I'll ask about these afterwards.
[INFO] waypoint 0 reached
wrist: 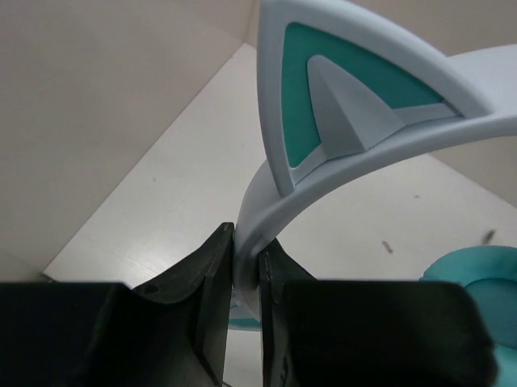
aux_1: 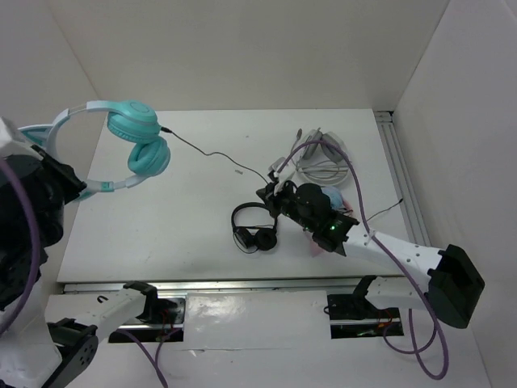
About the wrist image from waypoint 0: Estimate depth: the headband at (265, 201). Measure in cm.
10.9 cm.
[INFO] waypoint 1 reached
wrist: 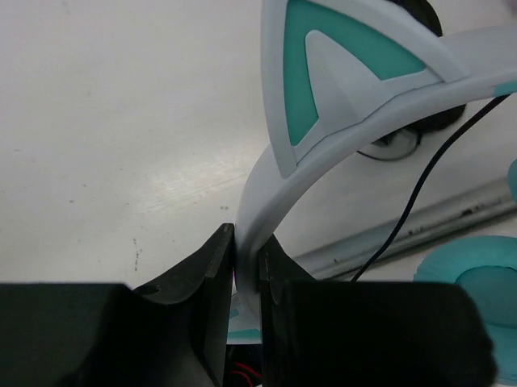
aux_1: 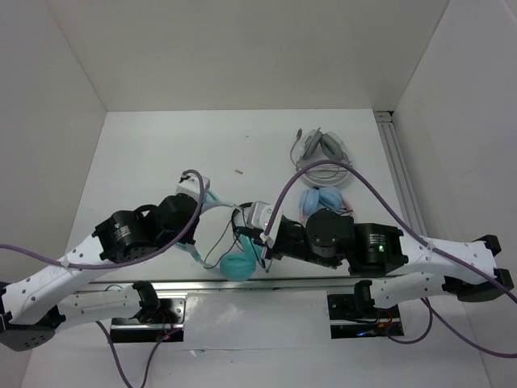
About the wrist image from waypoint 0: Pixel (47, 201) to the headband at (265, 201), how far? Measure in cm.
41.2 cm.
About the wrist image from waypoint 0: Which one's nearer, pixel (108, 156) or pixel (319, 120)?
Pixel (319, 120).
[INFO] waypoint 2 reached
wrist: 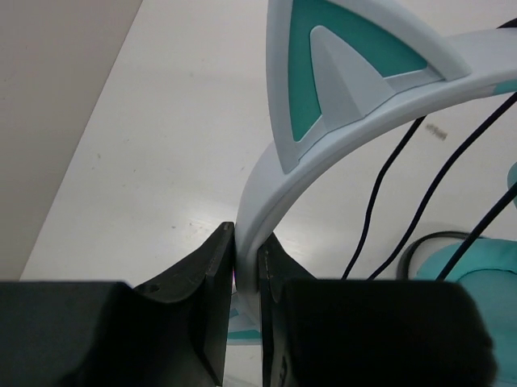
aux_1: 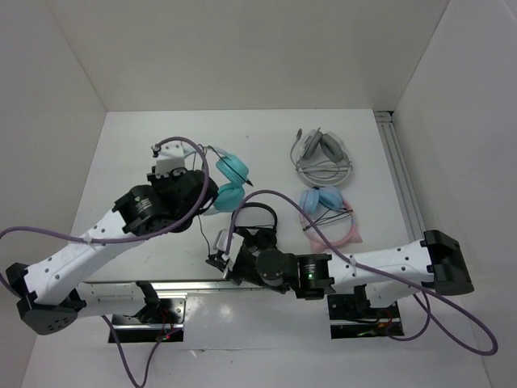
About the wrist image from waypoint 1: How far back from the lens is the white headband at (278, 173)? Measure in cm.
10.0 cm.
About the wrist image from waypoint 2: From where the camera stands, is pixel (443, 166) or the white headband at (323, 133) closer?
The white headband at (323, 133).
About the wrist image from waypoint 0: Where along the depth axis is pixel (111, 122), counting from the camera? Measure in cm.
45.2 cm.
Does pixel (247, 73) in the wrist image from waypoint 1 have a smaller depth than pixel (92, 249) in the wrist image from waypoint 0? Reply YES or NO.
YES.
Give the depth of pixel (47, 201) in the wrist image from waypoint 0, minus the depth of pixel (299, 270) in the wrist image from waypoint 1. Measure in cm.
32.1 cm.
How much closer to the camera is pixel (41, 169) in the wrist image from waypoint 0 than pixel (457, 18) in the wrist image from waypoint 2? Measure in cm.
13.5 cm.
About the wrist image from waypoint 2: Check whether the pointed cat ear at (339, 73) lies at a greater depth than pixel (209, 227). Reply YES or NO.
NO.
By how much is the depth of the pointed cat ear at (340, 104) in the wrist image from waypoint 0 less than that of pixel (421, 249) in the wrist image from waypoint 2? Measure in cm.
32.0 cm.
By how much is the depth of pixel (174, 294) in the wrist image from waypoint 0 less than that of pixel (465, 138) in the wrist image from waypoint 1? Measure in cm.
27.4 cm.
